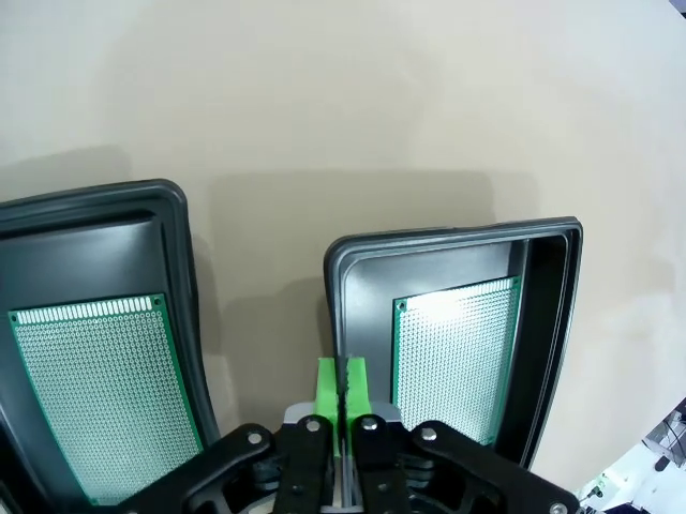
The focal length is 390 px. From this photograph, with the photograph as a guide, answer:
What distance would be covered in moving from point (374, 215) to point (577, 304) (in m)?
0.184

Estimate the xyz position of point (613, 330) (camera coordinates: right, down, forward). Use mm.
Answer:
(242, 61, 285)

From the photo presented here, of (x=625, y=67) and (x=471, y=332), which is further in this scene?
(x=625, y=67)

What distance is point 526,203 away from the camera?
21.2 centimetres

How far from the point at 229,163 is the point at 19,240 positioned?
3.86 inches

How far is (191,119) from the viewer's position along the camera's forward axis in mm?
141

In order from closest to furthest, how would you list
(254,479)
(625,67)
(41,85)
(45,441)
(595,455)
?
1. (254,479)
2. (41,85)
3. (45,441)
4. (625,67)
5. (595,455)

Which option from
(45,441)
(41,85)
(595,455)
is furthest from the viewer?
(595,455)

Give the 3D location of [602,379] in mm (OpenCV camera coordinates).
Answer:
(245, 111, 297)

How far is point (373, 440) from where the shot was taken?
0.324 ft

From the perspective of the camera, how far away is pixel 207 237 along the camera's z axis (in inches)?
6.07

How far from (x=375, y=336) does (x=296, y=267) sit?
46mm

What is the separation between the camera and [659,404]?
399 millimetres

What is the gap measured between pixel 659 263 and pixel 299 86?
1.244ft

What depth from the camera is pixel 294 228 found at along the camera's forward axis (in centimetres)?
16.7

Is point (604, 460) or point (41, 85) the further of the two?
point (604, 460)

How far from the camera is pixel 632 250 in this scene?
27.2cm

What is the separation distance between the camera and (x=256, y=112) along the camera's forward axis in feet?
0.493

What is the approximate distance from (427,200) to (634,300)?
0.860 ft

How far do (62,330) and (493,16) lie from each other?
0.891 feet

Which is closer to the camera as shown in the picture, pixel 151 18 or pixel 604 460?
pixel 151 18

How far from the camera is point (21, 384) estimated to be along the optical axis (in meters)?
0.131

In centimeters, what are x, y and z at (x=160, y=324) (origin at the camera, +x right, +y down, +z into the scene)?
(-7.8, 2.7, 15.1)
